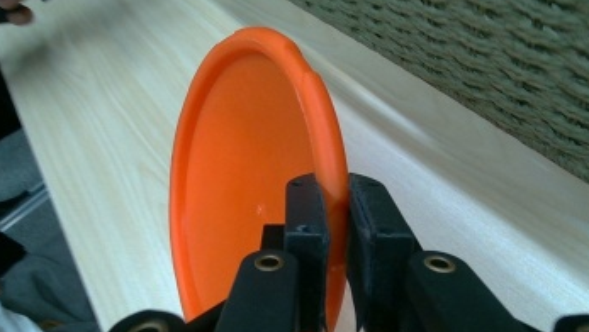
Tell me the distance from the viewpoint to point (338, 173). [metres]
0.09 m
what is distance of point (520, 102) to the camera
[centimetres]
18 cm
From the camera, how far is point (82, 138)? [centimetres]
31 cm
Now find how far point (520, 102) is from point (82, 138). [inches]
12 in
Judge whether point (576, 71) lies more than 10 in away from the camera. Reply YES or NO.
NO
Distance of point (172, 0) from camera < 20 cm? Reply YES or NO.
NO
